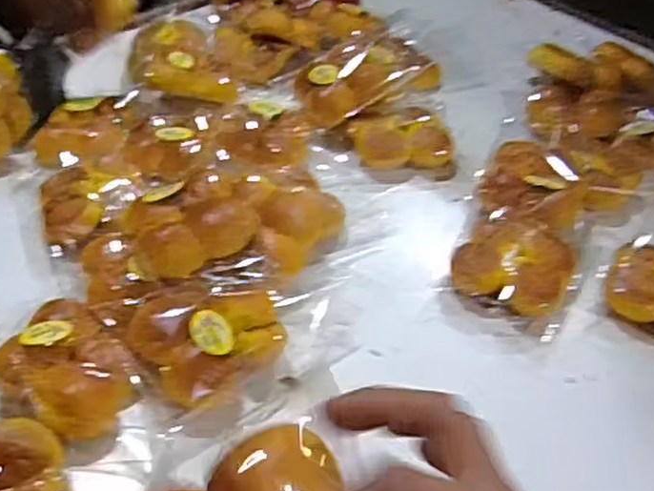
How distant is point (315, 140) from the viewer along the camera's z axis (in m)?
0.844

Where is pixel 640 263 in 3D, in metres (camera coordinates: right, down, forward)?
(0.320, 0.017, 0.731)

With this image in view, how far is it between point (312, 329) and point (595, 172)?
38.7 centimetres

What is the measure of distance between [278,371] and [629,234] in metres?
0.425

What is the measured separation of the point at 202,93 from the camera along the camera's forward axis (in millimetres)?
894

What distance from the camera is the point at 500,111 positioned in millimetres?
957

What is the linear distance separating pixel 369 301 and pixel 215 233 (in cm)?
15.8

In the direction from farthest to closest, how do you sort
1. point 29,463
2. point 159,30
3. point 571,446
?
point 159,30
point 571,446
point 29,463

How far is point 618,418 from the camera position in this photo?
634mm

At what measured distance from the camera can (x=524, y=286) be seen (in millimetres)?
679

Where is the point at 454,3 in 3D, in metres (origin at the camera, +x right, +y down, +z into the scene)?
(0.218, -0.420, 1.202)

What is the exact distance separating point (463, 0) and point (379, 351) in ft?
2.662

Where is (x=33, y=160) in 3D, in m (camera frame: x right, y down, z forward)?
(-0.345, -0.101, 0.818)

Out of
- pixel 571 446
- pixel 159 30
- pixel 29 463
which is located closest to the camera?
pixel 29 463

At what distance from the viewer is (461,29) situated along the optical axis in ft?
3.629

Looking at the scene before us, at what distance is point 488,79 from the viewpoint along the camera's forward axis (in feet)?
3.405

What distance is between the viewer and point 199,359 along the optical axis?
563 mm

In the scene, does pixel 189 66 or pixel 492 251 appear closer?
pixel 492 251

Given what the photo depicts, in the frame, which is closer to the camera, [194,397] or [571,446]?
[194,397]

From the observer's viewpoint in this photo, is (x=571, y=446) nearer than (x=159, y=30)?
Yes

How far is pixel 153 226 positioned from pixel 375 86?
367 mm

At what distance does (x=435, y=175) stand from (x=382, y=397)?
58.2 centimetres

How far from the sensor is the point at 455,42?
1.092 meters
